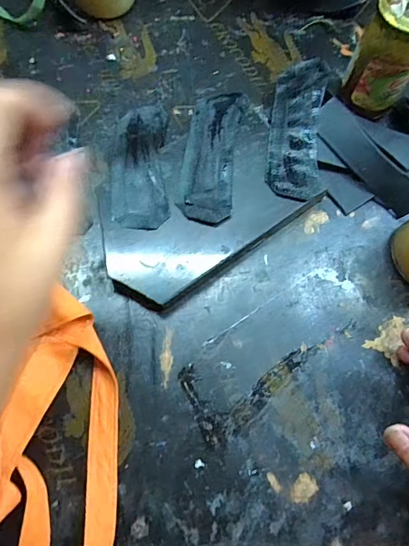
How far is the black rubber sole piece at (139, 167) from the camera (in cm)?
40.5
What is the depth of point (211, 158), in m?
0.395
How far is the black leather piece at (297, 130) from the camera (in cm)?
40.8
